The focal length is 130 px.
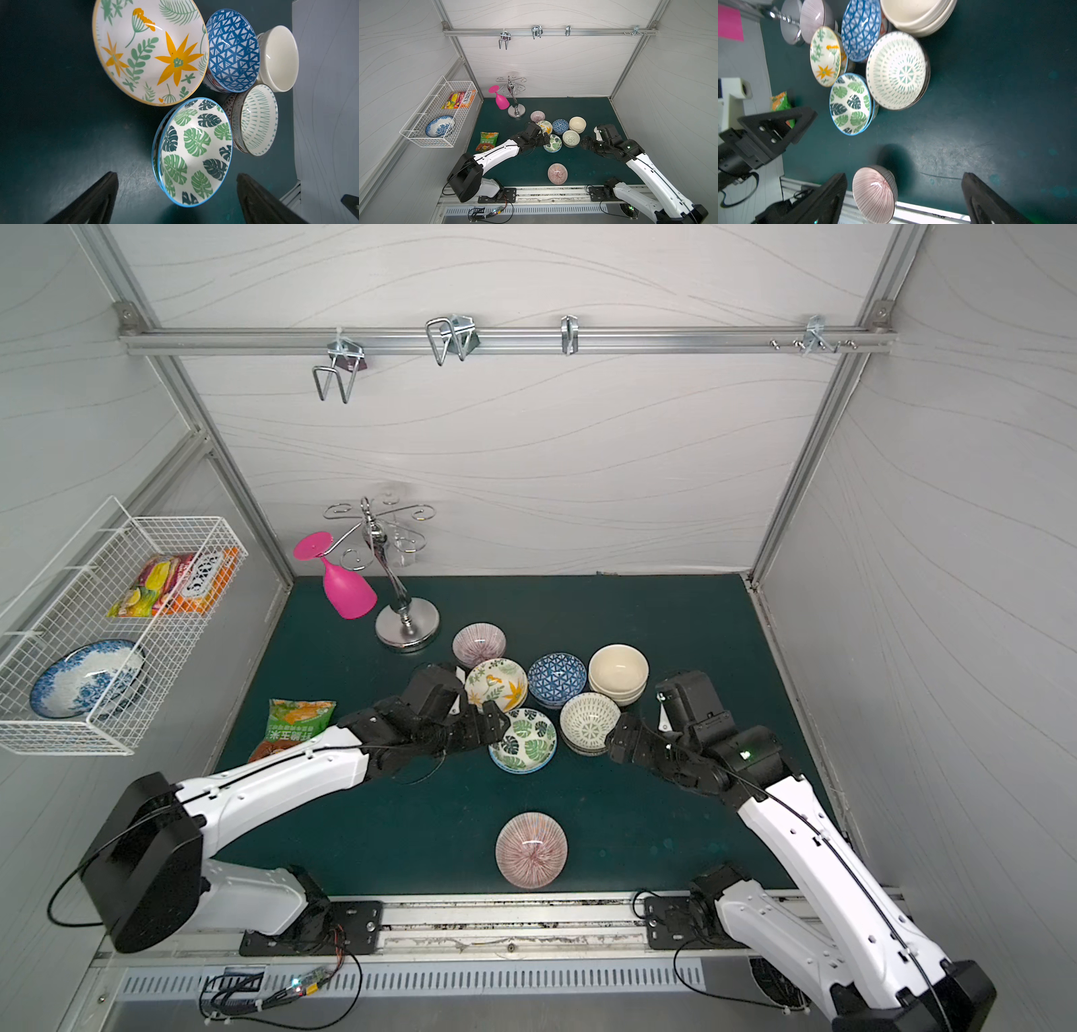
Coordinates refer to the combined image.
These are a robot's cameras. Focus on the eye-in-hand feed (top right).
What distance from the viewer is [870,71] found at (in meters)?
0.236

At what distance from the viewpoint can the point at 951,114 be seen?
0.238 m

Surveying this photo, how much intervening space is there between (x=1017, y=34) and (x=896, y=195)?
1.081 feet

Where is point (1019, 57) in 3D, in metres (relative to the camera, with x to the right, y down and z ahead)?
(0.182, -0.075, 0.190)

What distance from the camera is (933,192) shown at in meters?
0.262

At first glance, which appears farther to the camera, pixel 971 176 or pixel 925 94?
pixel 925 94

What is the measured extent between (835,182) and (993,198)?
0.100 m

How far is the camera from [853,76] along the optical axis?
10.64 inches

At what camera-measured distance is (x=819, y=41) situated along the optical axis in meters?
0.314

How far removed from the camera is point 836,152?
1.307 ft

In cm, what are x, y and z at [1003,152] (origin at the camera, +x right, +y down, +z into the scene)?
(17.1, 6.4, 20.6)

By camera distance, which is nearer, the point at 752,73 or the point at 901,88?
the point at 901,88

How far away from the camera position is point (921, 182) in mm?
272

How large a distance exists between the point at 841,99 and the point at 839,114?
1.36 inches

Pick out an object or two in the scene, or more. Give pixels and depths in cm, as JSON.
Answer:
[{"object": "lattice bowl", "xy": [896, 71], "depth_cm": 25.6}, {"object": "lone pink bowl", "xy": [875, 193], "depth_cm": 29.2}]

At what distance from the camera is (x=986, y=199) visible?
0.068 meters

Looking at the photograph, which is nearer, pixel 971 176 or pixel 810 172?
pixel 971 176

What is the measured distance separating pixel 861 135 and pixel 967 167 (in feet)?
0.839
